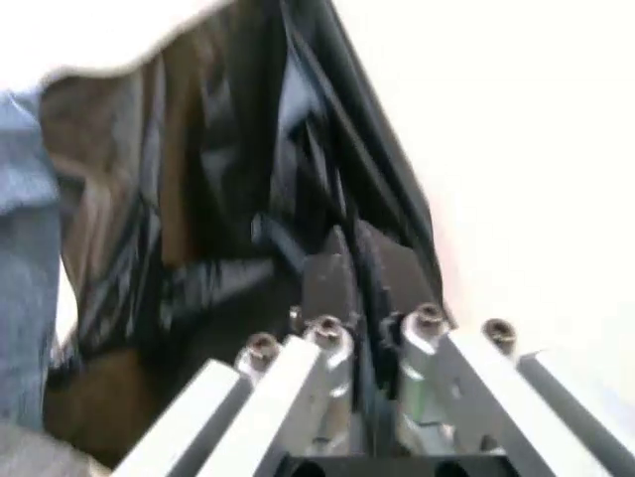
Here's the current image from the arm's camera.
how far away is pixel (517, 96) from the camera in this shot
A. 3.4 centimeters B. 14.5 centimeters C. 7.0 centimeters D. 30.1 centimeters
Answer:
D
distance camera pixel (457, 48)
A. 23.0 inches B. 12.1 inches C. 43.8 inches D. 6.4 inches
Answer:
B
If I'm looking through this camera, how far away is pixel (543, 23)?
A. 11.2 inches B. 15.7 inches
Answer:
A
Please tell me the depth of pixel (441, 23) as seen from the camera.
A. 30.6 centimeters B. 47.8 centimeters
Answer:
A
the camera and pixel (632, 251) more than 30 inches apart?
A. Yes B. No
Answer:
B
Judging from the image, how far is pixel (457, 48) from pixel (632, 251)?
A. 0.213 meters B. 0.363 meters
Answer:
A
